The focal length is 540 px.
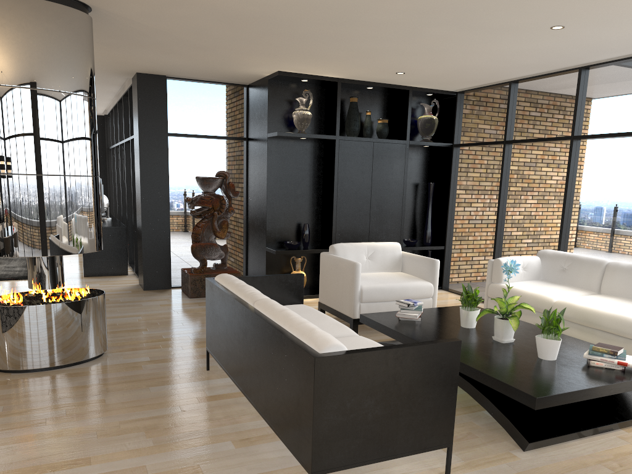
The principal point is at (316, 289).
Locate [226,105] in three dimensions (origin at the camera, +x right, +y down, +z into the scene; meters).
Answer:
(-1.20, -2.47, 7.33)

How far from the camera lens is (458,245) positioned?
25.0 ft

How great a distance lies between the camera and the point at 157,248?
720cm

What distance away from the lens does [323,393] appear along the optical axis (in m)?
2.44

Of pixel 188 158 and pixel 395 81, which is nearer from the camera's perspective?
pixel 395 81

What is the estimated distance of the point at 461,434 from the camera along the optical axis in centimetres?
336

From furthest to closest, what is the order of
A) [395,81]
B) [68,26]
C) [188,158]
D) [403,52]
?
[188,158] → [395,81] → [403,52] → [68,26]

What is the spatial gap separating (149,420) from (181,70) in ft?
15.2

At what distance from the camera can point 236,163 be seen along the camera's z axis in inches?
296

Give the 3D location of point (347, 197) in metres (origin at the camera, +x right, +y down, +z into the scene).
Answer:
(0.40, -1.17, 6.99)

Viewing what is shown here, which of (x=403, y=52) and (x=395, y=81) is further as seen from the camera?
(x=395, y=81)

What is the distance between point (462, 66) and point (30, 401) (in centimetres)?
512

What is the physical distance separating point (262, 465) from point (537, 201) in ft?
15.8

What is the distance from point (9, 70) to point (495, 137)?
212 inches

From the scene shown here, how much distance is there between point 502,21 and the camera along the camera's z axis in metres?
4.14

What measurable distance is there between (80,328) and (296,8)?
2.94 metres

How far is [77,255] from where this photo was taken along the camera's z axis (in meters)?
10.1

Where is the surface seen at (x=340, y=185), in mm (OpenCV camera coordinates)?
(309, -1317, 6916)

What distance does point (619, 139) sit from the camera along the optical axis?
533 cm

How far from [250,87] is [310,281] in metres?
2.70

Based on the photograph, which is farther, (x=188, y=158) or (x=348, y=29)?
(x=188, y=158)

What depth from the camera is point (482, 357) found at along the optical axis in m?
3.75

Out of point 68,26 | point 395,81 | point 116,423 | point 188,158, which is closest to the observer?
point 116,423
